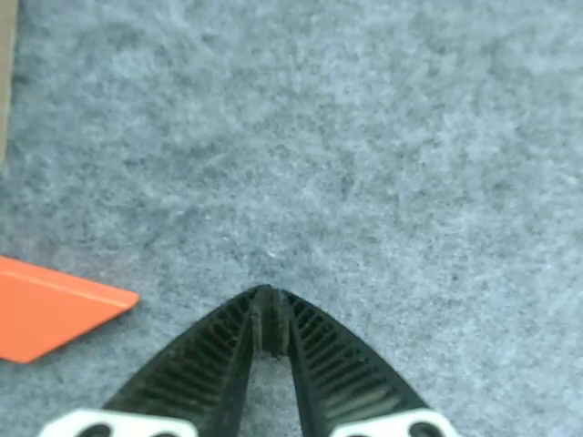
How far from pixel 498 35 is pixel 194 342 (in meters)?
0.105

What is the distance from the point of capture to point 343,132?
0.108m

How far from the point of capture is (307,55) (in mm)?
104

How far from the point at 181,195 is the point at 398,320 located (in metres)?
0.070

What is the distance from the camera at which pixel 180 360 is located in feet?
0.291

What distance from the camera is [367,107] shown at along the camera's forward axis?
10.7cm

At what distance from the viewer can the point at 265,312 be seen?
4.30 inches

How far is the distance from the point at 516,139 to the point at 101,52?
0.358 ft

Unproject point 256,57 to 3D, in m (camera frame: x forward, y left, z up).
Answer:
(0.104, 0.012, 0.041)

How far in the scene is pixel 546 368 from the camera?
0.395 ft

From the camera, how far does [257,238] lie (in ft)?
0.372

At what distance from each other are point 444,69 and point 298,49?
0.124ft

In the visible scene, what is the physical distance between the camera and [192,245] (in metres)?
0.114

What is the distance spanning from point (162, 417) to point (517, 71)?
0.113 m

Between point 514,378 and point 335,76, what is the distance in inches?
3.94

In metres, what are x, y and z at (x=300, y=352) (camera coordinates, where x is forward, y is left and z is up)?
(0.093, 0.000, -0.030)

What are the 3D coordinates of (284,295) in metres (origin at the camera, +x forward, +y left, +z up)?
(0.112, 0.005, -0.021)

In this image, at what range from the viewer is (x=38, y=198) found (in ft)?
0.365
